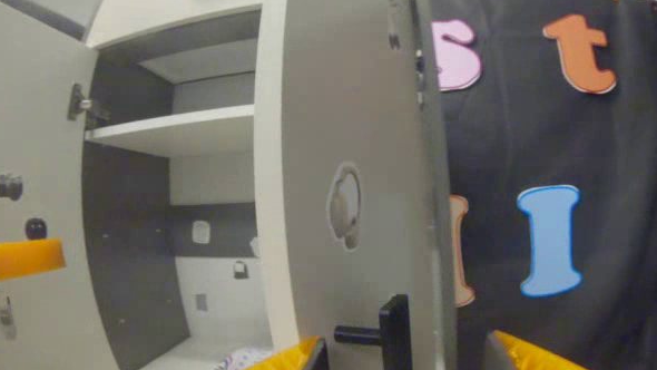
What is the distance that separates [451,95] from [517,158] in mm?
260

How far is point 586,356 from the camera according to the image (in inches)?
26.94

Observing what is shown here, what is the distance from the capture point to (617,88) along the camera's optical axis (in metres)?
0.725

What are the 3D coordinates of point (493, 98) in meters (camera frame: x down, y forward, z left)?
(-0.264, 0.846, -0.426)

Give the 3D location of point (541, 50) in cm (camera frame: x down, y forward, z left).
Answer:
(-43.8, 80.7, -57.4)

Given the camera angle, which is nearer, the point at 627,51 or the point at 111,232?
the point at 111,232

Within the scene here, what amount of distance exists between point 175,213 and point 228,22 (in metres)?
0.472

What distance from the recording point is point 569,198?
748 mm

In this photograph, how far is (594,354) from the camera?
678mm

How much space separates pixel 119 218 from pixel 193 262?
0.713ft

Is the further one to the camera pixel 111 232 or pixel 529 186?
pixel 529 186

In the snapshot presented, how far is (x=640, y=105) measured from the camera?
0.690 metres

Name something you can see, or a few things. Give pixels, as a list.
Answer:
- shoe (235, 361)

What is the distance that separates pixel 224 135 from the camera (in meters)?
0.567

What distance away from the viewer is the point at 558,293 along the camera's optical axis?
73.3 centimetres

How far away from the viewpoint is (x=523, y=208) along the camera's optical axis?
78.8cm

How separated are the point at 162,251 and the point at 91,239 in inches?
8.79

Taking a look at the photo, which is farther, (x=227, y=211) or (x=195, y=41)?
(x=227, y=211)
